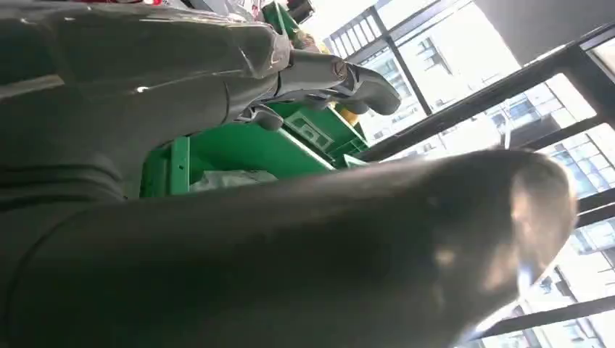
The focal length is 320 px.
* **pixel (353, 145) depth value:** 35 inches.
